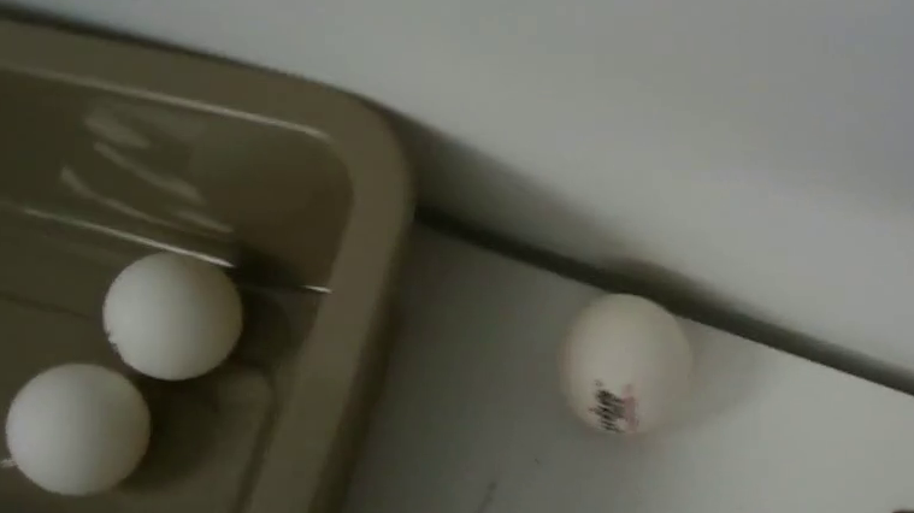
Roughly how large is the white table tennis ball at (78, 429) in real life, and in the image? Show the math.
Actual size ≈ 4.0 cm
Opposite edges: (78, 364), (78, 494)
Apparent size = 494 - 364 = 130 px
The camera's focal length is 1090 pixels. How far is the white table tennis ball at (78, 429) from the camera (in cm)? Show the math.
Distance from the camera = focal length * actual size / apparent size = 1090 * 4.0 / 130 = 33.5 cm
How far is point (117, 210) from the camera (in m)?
0.376
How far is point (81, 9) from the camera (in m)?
0.293
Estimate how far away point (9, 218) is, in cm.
39.1
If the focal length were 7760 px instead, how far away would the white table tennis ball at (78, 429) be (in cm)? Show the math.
Distance from the camera = focal length * actual size / apparent size = 7760 * 4.0 / 130 = 238.8 cm
